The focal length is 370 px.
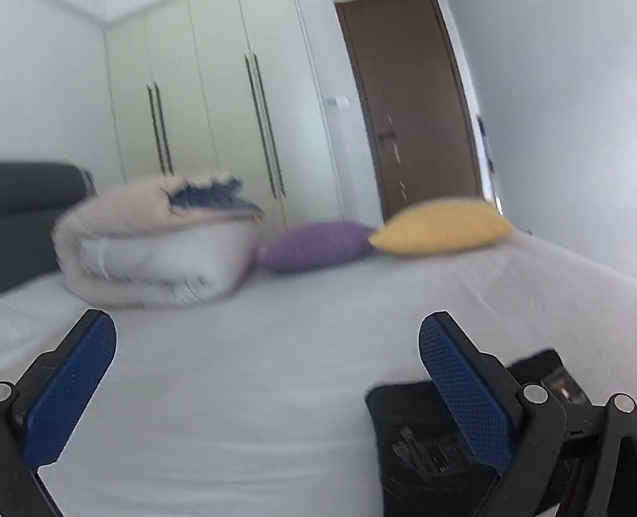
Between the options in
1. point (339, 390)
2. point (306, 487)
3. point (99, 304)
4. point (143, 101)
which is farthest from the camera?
point (143, 101)

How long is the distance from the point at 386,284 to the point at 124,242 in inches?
38.58

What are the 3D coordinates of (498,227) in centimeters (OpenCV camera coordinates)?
(68.8, -9.7, 129.6)

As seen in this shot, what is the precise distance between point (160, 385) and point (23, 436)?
807 mm

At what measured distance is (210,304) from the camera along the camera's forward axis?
1309mm

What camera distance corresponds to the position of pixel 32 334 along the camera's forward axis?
3.563ft

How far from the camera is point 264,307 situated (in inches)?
47.16

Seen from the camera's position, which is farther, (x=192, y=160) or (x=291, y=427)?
(x=192, y=160)

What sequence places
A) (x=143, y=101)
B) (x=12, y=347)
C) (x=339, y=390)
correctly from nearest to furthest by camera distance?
(x=339, y=390) < (x=12, y=347) < (x=143, y=101)

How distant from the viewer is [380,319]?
3.146ft

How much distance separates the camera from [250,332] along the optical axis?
3.332 ft

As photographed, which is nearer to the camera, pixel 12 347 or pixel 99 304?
pixel 12 347

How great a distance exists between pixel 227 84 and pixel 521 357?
9.459ft

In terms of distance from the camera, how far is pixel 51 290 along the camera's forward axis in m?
1.345

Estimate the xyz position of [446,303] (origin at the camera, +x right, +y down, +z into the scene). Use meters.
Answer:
(0.335, 0.122, 0.928)

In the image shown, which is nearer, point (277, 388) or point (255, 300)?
point (277, 388)

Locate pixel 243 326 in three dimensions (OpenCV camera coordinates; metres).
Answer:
(-0.214, 0.203, 1.063)

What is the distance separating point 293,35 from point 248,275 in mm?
2176

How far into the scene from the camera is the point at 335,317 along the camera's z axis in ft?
3.347

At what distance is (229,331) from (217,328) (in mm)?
55

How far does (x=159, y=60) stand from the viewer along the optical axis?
2.665 metres

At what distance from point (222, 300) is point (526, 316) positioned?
100.2 centimetres

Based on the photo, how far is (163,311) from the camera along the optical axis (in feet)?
4.178
